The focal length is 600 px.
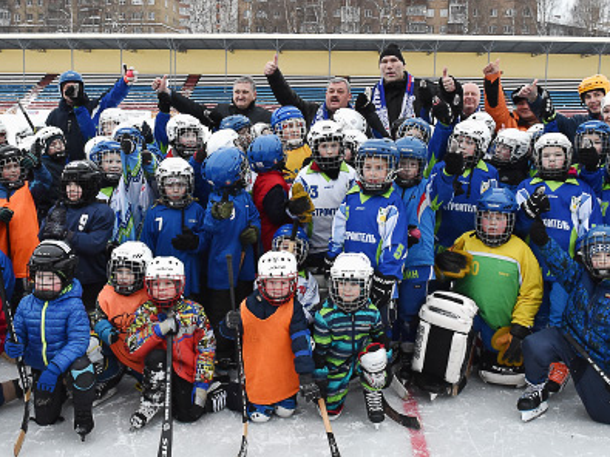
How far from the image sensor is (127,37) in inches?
896

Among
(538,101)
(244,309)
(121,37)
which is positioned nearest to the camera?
(244,309)

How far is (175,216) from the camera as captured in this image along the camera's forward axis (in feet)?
14.1

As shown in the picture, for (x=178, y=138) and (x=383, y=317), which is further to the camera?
(x=178, y=138)

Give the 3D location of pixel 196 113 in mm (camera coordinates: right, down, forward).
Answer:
(-1051, -1117, 5753)

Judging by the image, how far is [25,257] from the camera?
4.46m

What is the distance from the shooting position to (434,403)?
411 centimetres

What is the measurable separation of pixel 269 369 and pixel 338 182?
1468 millimetres

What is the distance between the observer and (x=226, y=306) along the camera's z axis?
14.4 ft

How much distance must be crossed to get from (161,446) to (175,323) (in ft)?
2.44

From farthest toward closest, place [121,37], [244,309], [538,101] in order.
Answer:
[121,37], [538,101], [244,309]

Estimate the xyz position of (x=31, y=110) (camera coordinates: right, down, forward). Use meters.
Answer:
(-10.56, -4.56, 22.62)

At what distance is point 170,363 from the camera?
12.0ft

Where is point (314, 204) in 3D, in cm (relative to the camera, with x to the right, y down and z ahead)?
(7, -18, 448)

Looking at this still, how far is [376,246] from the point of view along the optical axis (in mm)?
4084

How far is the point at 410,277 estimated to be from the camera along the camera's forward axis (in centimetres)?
435

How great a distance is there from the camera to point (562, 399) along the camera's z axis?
420 centimetres

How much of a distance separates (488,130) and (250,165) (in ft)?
6.34

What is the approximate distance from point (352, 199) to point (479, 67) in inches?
889

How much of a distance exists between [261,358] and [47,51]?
990 inches

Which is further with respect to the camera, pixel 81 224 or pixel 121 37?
pixel 121 37

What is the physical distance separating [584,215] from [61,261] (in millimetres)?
3530
